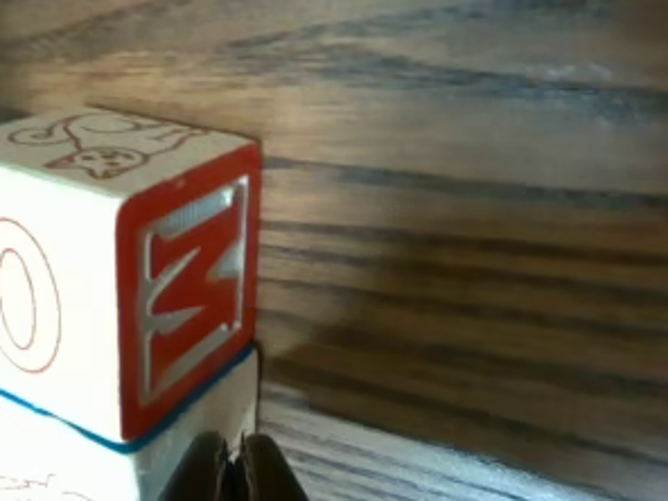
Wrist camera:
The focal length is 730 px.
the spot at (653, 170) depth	0.078 metres
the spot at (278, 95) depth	0.091 metres
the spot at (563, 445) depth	0.093 metres
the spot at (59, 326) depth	0.077 metres
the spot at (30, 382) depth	0.083 metres
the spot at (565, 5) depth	0.075 metres
